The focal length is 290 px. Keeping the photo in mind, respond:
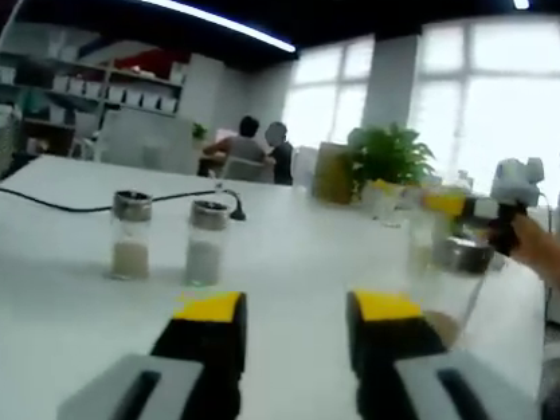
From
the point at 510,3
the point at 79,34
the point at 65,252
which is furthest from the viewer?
the point at 79,34

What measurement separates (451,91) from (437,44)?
600 millimetres

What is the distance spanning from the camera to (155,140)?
1408 millimetres

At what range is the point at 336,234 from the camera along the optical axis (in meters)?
0.68

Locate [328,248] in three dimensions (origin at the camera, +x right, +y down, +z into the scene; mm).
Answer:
(95, 79, 553)

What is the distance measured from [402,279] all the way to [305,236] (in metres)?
0.24

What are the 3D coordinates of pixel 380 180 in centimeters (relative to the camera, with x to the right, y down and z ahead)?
(39.0, -10.9, 104.0)

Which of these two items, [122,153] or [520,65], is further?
[520,65]

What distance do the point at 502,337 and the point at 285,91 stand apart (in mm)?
4665

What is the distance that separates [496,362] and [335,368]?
0.18m

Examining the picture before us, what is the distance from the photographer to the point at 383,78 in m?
2.84

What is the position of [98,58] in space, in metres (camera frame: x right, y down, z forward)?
(-3.218, -2.458, 3.592)

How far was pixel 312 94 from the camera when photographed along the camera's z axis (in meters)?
3.89

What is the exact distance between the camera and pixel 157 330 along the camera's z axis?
0.700 ft

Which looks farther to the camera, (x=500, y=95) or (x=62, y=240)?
(x=500, y=95)

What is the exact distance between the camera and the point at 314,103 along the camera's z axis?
3840 mm

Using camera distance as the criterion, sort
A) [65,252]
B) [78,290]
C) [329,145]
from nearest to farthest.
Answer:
[78,290], [65,252], [329,145]

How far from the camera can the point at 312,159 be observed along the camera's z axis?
4.383 feet

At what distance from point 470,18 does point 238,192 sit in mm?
2961

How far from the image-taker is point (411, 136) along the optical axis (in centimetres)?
100.5

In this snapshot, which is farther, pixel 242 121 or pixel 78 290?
pixel 242 121

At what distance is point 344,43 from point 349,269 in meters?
3.89

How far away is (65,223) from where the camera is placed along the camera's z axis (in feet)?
1.13
